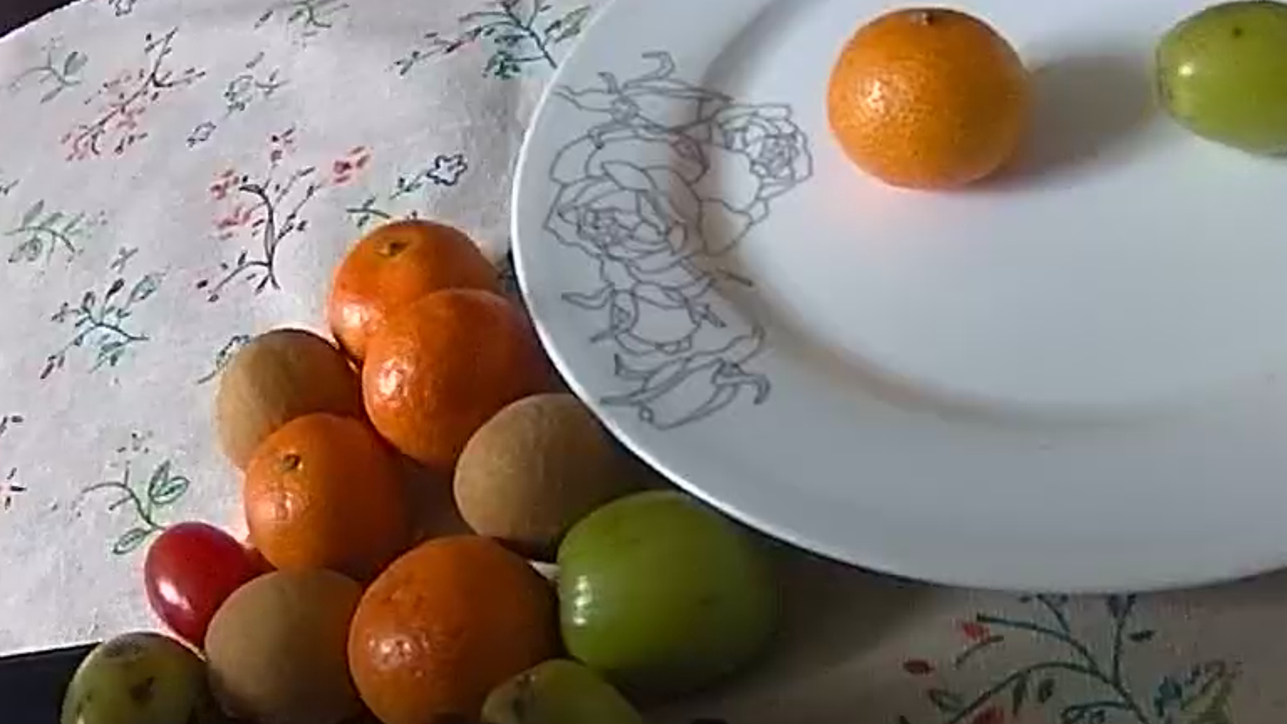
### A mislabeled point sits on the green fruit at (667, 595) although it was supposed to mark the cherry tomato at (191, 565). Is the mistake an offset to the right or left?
right

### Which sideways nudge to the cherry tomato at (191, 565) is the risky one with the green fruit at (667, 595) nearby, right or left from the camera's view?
right

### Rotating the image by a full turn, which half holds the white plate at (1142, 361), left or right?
right

